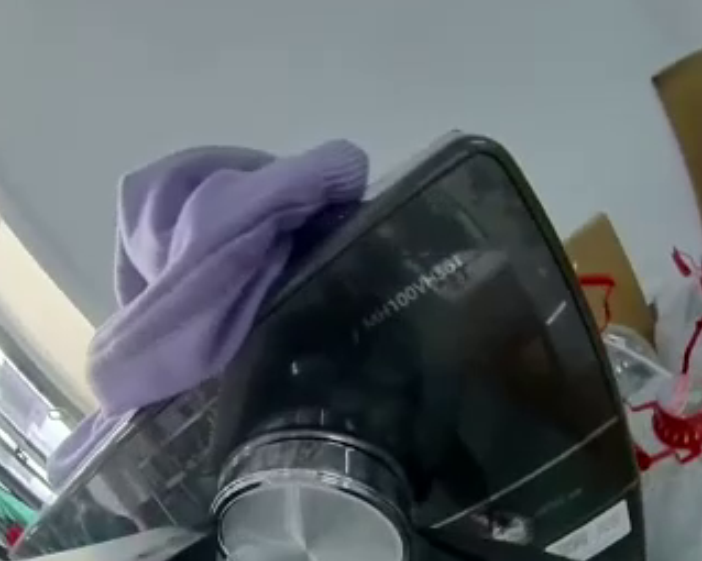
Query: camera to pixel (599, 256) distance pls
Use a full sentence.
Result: The z-distance from the camera to pixel (599, 256) is 57.8 cm.
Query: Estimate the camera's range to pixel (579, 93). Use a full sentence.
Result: In this image, the depth of pixel (579, 93) is roughly 69.2 cm.
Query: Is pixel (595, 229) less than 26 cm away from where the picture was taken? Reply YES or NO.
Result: NO
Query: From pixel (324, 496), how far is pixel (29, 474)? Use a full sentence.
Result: The distance separating pixel (324, 496) and pixel (29, 474) is roughly 296.0 cm.
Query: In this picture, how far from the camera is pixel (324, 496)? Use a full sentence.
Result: From where the picture was taken, pixel (324, 496) is about 6.9 cm away.
